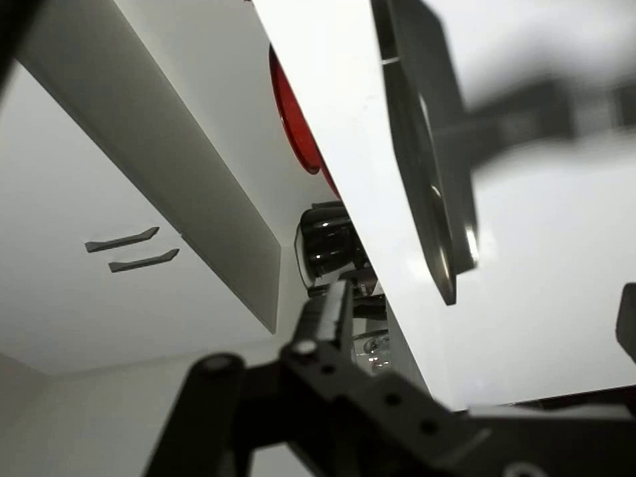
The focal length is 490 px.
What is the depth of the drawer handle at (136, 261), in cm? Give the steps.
True size ≈ 15.6 cm
Endpoints: (109, 268), (176, 253)
Apparent size = √((176 − 109)² + (268 − 253)²) = 69 px
Depth = focal length × true size ÷ apparent size = 490 × 15.6 ÷ 69 = 110.8 cm
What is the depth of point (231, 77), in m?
1.058
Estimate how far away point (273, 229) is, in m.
1.491
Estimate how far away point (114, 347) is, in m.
1.408
